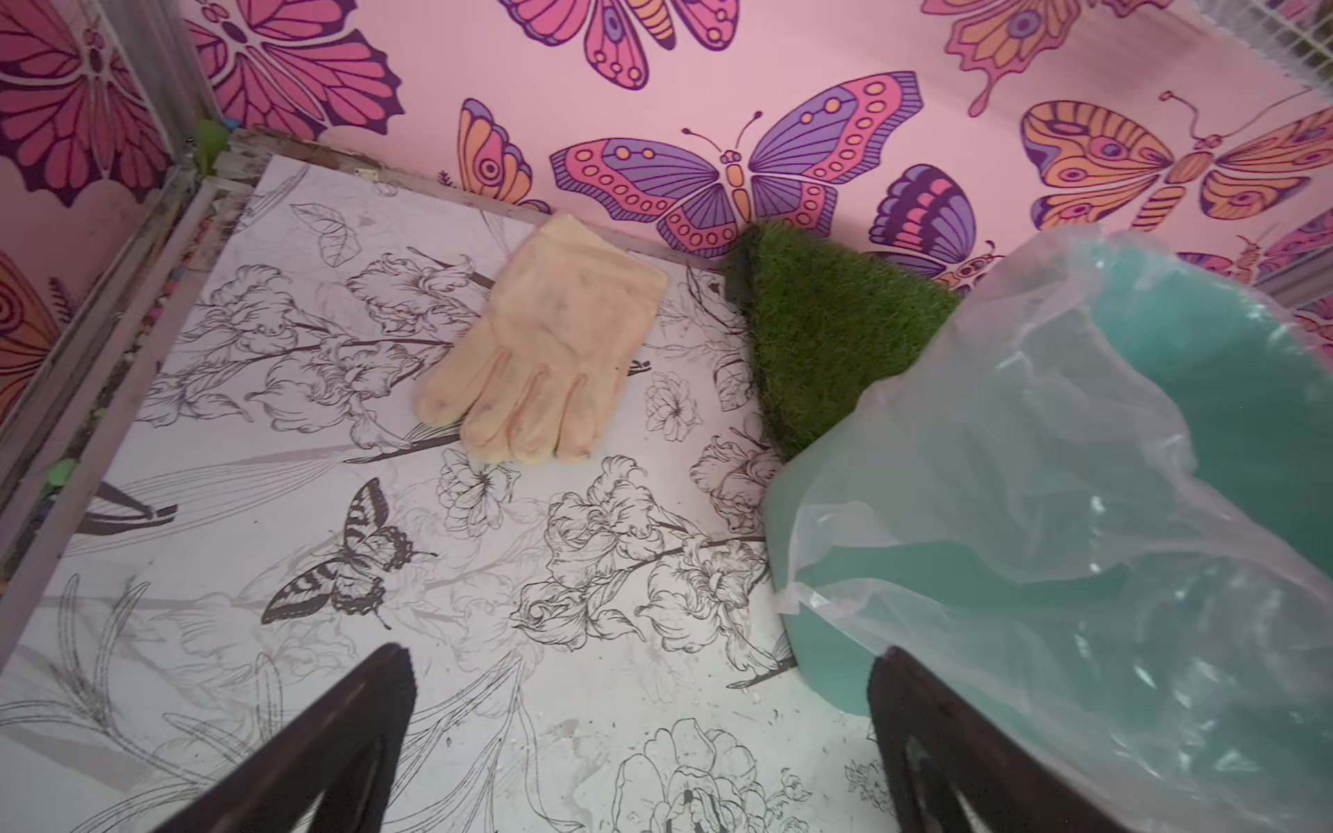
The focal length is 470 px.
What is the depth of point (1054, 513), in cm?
15.2
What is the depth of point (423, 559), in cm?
30.4
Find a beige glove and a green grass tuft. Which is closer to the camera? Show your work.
Beige glove: pixel (539, 362), depth ≈ 38.5 cm
Green grass tuft: pixel (844, 314), depth ≈ 49.9 cm
Compare the depths: 38.5 < 49.9
Closer to the camera: beige glove
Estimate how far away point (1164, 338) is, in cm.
28.3
